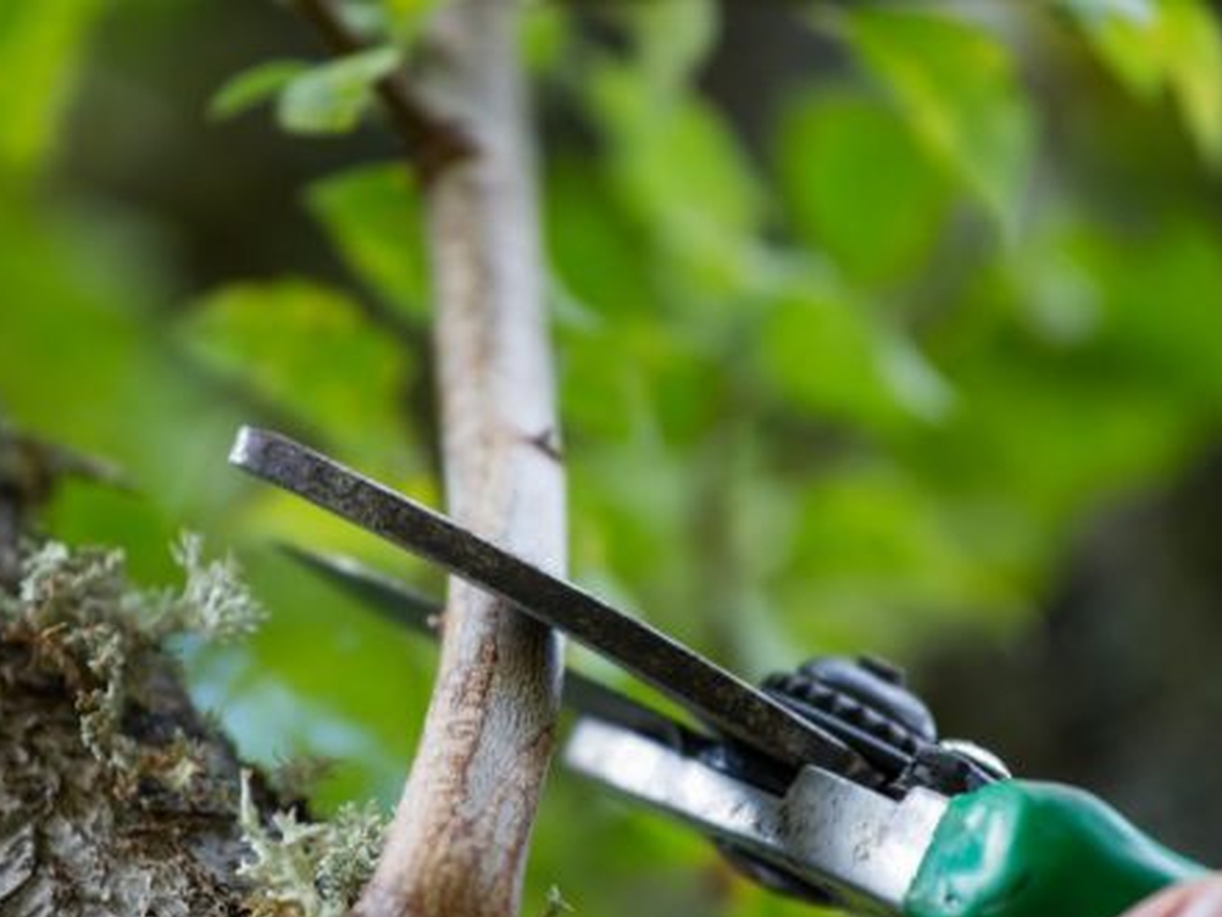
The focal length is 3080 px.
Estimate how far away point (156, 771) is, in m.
0.336
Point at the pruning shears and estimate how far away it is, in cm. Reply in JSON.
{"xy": [790, 762], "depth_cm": 32.5}
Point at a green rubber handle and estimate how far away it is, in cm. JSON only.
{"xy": [1037, 876], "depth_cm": 29.1}
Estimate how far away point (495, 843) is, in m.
0.301
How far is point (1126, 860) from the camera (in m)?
0.293
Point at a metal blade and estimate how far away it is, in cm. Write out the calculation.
Pixel: (548, 604)
Edges: (243, 432), (854, 771)
Size in pixels = sqrt((854 - 243)**2 + (771 - 432)**2) = 699 px
Physical size ~ 7.0 cm
Distance from the camera = focal length * physical size / size in pixels = 3080 * 7.0 / 699 = 30.8 cm
